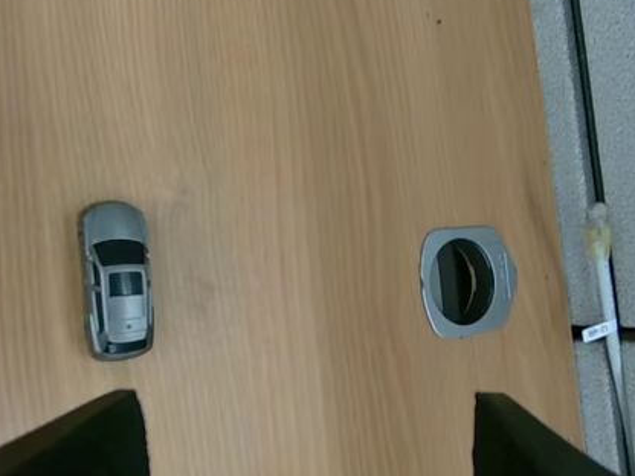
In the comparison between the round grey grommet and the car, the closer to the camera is the car.
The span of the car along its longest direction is 0.068 m.
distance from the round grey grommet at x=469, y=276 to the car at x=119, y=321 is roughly 0.218 m
